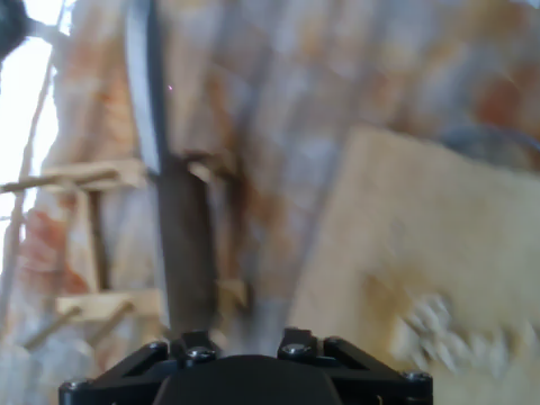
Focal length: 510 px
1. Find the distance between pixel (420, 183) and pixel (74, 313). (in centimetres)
About 29.9 centimetres, straight-line.
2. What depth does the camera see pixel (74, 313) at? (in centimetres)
Pixel (74, 313) sits about 42.2 centimetres away.
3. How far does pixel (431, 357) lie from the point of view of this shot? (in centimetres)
Somewhere near 40.8 centimetres.
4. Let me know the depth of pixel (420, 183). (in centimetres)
Estimated at 39.5 centimetres.
